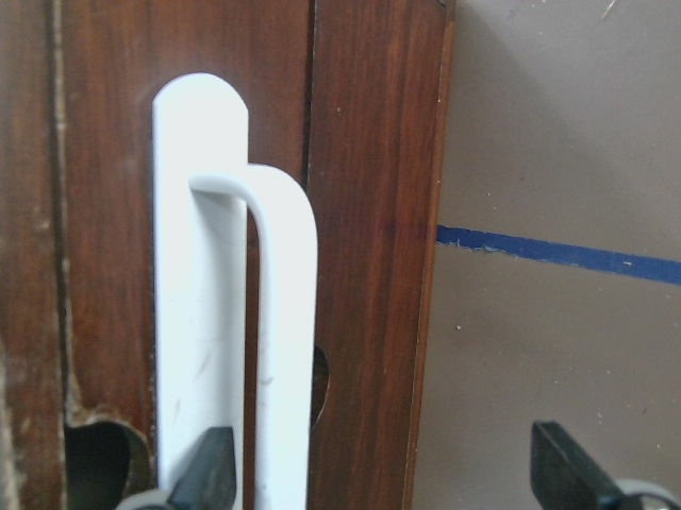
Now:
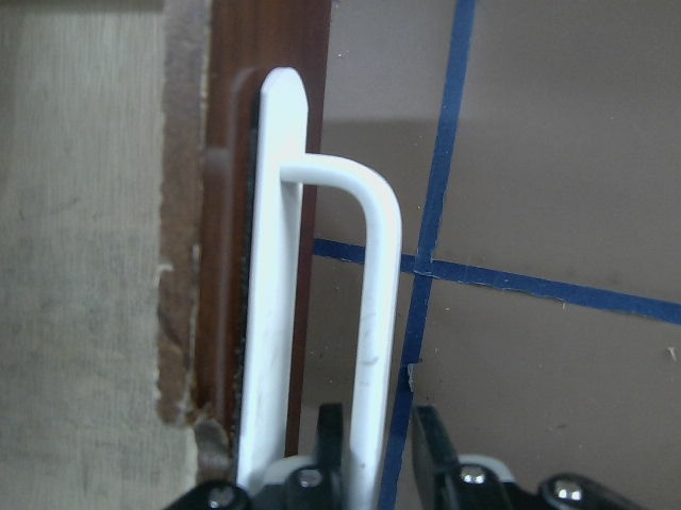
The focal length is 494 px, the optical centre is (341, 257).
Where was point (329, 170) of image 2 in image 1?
moved
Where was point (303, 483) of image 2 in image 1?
on the gripper
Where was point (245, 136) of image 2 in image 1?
moved
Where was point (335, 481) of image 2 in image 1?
on the gripper
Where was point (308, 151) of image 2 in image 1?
moved
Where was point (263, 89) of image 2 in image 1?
moved
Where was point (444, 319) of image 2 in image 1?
out of view
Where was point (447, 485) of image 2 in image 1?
on the gripper
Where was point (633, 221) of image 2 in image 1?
out of view
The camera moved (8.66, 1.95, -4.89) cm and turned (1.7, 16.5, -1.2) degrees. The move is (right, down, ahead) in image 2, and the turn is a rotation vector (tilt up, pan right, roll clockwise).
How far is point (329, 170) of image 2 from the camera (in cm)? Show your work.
In image 1: it moved, so can't triangulate
Estimated depth ≈ 11.5 cm
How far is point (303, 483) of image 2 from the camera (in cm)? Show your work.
In image 1: it moves with the camera, so can't triangulate
Estimated depth ≈ 11.1 cm
